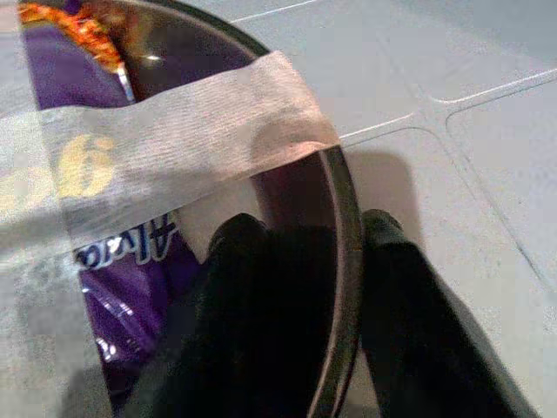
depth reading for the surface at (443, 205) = 12.5 cm
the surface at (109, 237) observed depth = 9.4 cm
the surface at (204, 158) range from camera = 10.0 cm
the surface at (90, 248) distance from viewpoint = 9.4 cm
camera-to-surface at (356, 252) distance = 8.2 cm
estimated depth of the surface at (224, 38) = 10.1 cm
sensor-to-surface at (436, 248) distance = 11.5 cm
